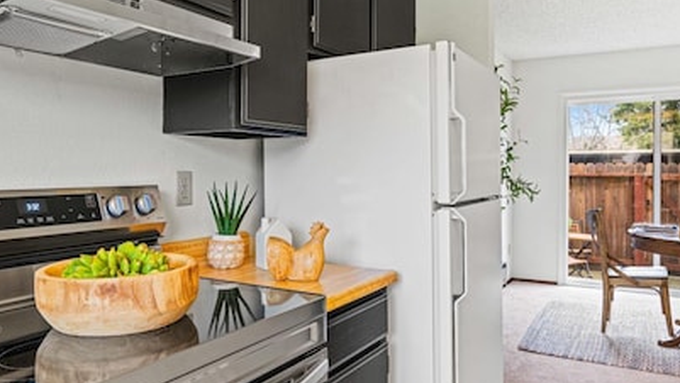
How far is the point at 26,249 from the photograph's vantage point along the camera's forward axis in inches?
53.2

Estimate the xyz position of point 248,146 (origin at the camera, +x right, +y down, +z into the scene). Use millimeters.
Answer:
(-361, -177, 2150)

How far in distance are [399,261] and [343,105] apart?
1.87ft

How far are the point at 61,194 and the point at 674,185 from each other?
5624mm

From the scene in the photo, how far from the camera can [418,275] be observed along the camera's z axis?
70.1 inches

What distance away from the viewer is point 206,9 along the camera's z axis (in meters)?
1.49

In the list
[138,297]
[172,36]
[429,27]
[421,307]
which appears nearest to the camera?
[138,297]

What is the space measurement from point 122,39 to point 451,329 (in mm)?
1286

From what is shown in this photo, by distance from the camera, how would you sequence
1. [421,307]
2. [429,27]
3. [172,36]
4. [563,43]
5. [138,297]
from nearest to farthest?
[138,297] → [172,36] → [421,307] → [429,27] → [563,43]

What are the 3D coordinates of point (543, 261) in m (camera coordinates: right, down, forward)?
(2.19, 0.76, 5.87)

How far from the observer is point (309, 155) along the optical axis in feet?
6.51

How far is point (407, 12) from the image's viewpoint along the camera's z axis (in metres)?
2.68

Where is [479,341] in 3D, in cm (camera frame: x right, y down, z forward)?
(53, 57, 207)

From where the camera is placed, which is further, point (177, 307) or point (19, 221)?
point (19, 221)

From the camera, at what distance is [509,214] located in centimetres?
598

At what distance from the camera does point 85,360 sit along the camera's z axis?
948 mm

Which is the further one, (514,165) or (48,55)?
(514,165)

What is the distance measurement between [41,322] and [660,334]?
419cm

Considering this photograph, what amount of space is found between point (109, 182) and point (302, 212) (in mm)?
681

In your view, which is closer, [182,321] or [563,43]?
[182,321]

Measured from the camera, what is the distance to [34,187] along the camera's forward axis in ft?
4.67

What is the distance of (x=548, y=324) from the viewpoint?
14.2 ft

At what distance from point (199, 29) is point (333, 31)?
88cm
